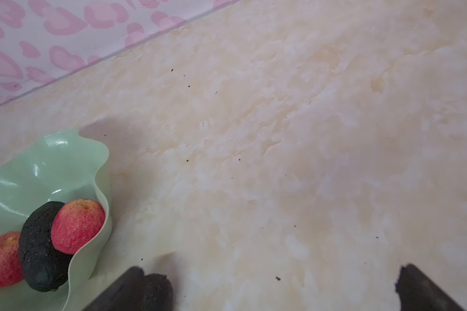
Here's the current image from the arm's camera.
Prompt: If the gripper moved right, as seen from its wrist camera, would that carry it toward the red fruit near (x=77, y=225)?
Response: No

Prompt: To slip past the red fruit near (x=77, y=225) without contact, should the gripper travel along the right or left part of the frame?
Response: Right

